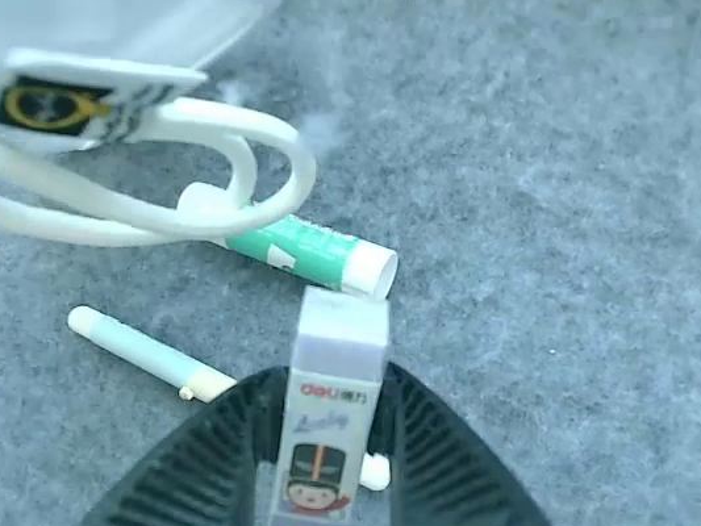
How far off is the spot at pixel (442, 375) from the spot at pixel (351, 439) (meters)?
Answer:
0.092 m
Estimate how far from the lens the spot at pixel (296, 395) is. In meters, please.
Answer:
0.109 m
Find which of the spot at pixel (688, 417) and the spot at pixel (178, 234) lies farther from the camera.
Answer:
the spot at pixel (688, 417)
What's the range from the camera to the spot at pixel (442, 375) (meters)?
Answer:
0.198 m
